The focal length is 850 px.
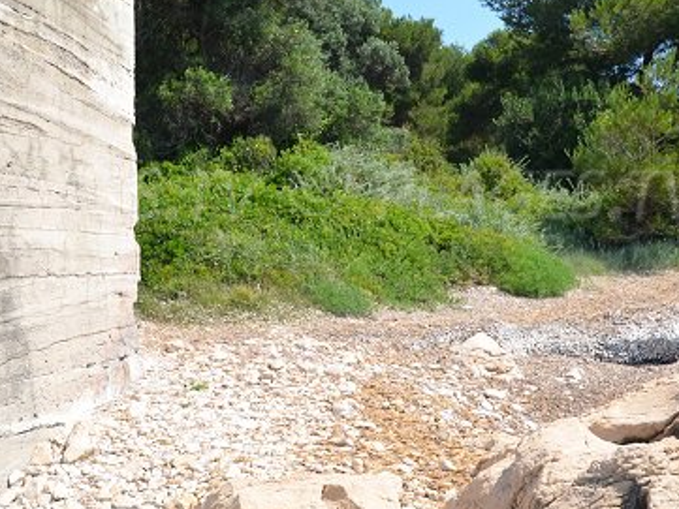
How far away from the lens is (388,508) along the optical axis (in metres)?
3.28

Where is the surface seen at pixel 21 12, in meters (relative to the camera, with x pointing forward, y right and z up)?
(3.62, -1.34, 1.02)

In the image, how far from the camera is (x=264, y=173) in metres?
13.2

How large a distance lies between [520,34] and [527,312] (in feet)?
50.4

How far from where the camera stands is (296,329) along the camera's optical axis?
7.42 meters

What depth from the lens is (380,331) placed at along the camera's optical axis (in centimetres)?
752

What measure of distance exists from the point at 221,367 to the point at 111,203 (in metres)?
1.51

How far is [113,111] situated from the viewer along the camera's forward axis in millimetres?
4530

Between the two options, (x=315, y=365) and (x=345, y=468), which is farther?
(x=315, y=365)

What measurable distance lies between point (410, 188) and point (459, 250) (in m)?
2.99

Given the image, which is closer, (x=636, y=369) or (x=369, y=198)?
(x=636, y=369)

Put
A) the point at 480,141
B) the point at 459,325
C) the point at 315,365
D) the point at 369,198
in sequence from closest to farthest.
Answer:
the point at 315,365 < the point at 459,325 < the point at 369,198 < the point at 480,141

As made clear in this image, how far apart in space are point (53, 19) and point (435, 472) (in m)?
2.70

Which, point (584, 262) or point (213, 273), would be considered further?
point (584, 262)

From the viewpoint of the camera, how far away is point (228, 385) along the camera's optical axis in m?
5.13

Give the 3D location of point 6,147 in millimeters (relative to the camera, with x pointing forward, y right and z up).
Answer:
(3513, -1351, 437)

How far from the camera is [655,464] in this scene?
99.5 inches

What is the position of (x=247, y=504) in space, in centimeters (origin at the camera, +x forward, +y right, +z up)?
(304, -32, -88)

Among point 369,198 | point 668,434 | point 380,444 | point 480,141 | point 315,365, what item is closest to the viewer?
point 668,434

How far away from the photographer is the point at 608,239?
14.8 metres

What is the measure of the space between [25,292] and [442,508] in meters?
1.95

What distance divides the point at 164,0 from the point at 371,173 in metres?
4.51

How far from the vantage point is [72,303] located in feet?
13.3
